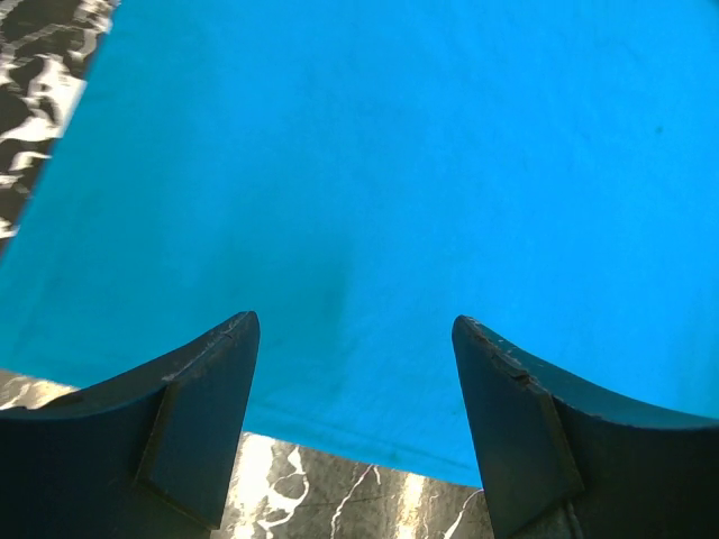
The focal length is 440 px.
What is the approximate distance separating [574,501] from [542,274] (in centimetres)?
23.6

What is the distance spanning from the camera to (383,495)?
0.24 metres

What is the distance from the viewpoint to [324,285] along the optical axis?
0.23 meters

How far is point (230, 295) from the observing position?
0.711 feet

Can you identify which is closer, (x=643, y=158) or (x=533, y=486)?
(x=533, y=486)

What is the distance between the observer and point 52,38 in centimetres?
19.9

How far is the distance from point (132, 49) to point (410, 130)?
0.496ft

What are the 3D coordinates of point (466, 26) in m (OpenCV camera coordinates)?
(0.069, -0.161, 0.283)

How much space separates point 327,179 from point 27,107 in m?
0.14

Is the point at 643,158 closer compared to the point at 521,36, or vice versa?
the point at 521,36

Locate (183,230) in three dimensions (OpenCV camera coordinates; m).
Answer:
(-0.086, -0.021, 0.212)

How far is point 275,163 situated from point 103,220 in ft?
0.28

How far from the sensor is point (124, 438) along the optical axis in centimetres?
6.6

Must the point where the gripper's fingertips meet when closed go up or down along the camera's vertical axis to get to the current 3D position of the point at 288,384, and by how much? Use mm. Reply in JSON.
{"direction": "down", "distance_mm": 37}

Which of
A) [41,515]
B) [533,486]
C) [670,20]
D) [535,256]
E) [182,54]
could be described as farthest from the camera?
[670,20]

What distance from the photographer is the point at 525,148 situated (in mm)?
291

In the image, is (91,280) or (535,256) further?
(535,256)

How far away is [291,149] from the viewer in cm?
23.4

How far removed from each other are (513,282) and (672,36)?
0.880 feet

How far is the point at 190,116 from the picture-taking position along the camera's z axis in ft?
0.71

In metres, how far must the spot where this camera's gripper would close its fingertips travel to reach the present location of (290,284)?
0.09

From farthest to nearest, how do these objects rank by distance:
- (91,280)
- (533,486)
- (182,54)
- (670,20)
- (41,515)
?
1. (670,20)
2. (182,54)
3. (91,280)
4. (533,486)
5. (41,515)

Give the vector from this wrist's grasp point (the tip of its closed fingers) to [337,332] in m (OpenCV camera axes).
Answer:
(-0.011, 0.012, 0.085)

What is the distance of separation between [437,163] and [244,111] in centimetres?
11.5

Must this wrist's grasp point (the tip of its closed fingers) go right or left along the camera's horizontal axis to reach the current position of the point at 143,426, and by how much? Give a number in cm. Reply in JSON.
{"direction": "left", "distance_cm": 3.4}

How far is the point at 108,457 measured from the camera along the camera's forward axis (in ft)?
0.20

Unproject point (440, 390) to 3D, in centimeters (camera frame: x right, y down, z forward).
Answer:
(4.6, 6.8, 25.4)
